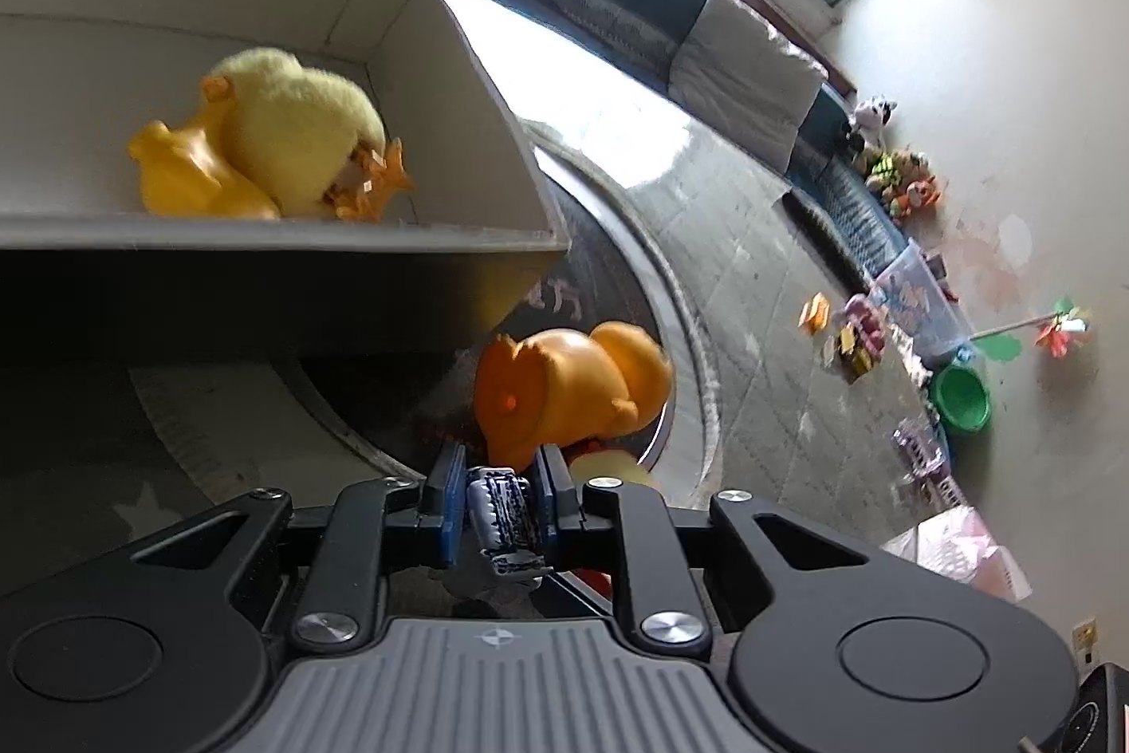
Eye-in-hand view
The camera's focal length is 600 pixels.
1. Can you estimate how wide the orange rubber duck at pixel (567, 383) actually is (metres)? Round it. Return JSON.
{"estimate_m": 0.04}
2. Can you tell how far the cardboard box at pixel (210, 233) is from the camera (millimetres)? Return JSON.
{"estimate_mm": 123}
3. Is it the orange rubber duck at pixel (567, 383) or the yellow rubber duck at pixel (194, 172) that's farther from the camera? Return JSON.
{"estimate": "orange rubber duck"}
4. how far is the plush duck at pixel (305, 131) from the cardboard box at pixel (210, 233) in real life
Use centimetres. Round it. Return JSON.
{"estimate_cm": 8}
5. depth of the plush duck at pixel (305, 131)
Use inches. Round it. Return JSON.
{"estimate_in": 7}
